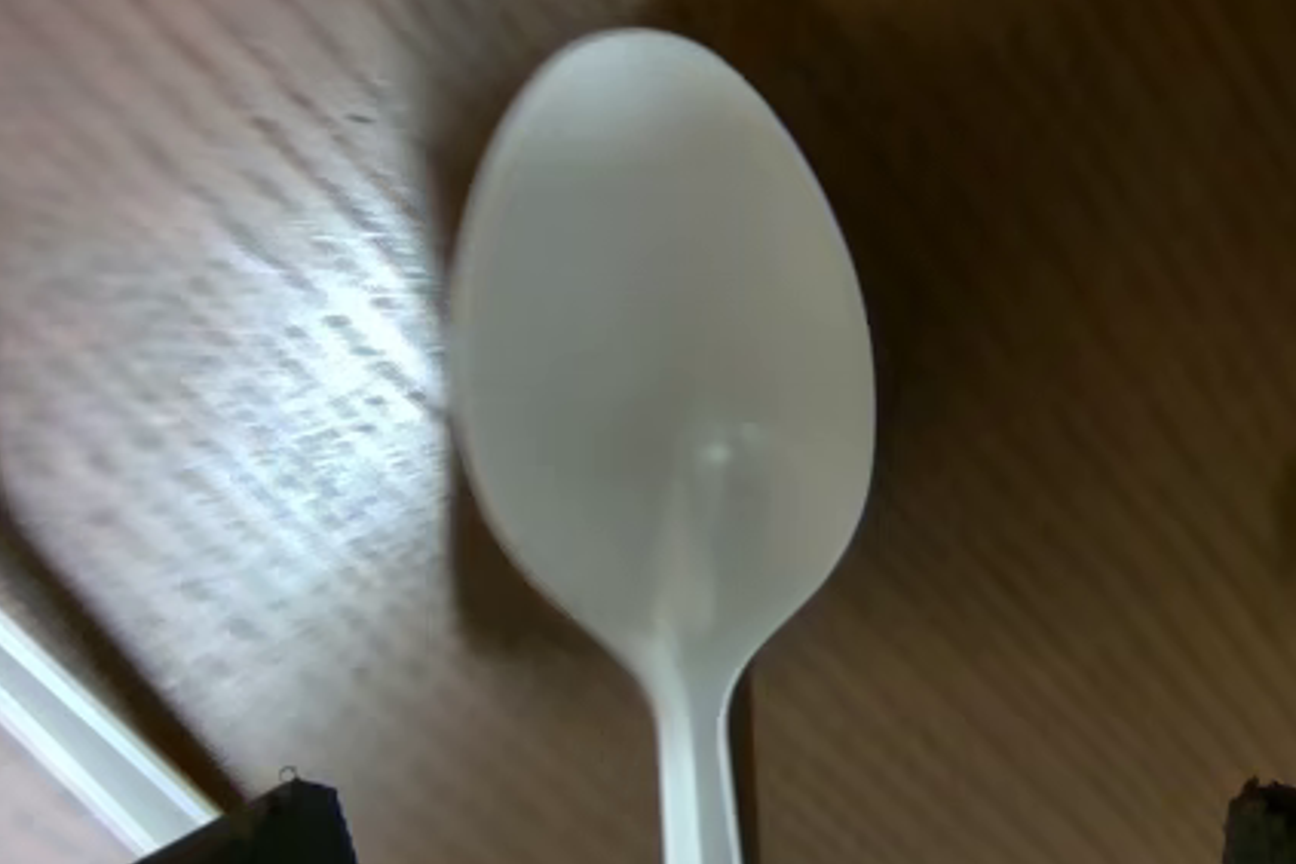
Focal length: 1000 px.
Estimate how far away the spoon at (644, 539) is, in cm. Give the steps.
True span ≈ 3.6 cm
Edges: (520, 565), (866, 495)
Span in pixels = √((866 - 520)² + (565 - 495)²) = 353 px
Depth = focal length · true span / span in pixels = 1000 · 3.6 / 353 = 10.2 cm
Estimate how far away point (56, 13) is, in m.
0.083
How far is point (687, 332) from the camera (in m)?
0.093
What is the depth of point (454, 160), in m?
0.090
